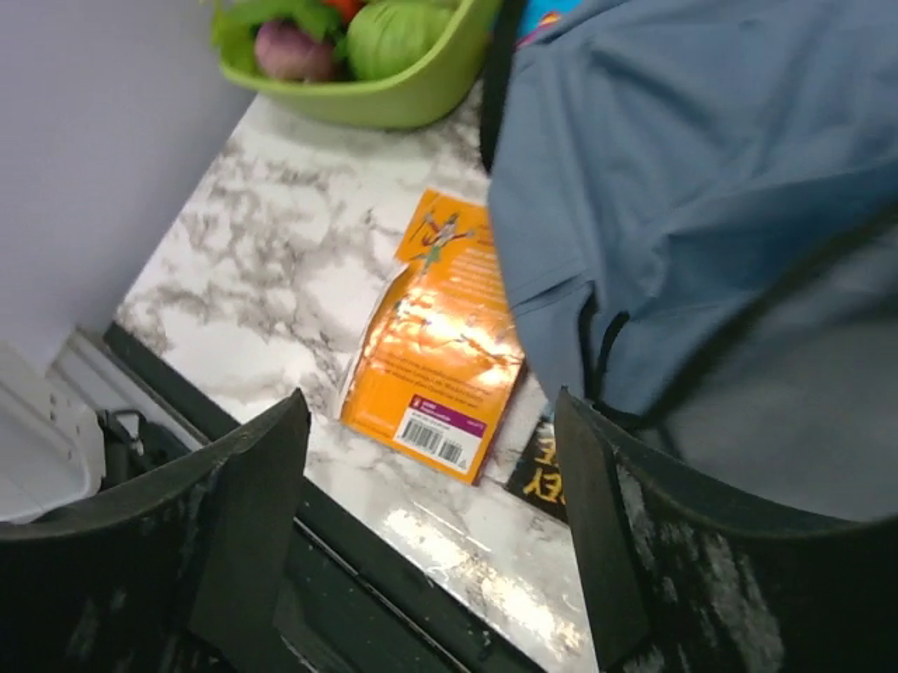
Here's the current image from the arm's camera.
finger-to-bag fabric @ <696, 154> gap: 25 centimetres
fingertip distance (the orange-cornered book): 25 centimetres
